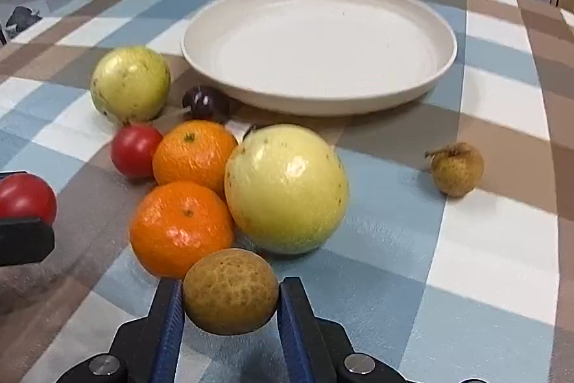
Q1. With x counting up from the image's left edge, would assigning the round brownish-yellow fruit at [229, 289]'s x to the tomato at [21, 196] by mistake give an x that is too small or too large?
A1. too large

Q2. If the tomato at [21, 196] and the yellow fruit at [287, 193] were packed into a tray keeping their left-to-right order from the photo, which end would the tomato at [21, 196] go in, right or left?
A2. left

